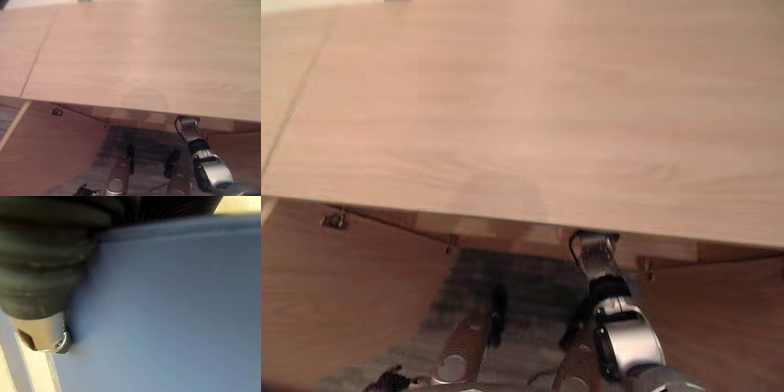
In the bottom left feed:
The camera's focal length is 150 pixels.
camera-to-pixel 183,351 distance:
3.4 inches.
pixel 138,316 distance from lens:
3.5 inches.
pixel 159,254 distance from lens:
3.1 inches.
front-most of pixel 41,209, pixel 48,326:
Pixel 41,209.
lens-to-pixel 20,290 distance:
3.0 inches.
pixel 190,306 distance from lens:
3.1 inches.
